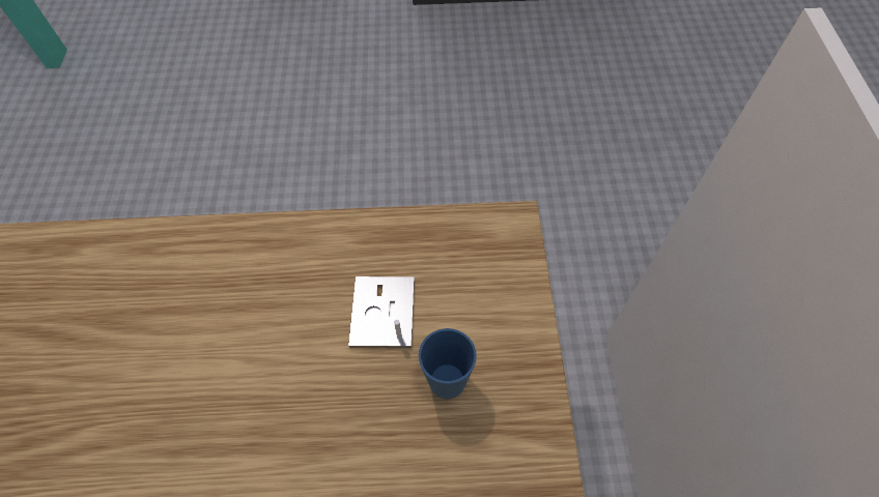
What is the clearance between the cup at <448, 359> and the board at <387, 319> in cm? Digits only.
4

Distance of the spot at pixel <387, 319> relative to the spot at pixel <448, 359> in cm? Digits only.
11

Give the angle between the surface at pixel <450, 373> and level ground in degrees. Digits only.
0

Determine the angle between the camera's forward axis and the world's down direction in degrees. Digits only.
31

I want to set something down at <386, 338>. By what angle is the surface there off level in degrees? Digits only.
0

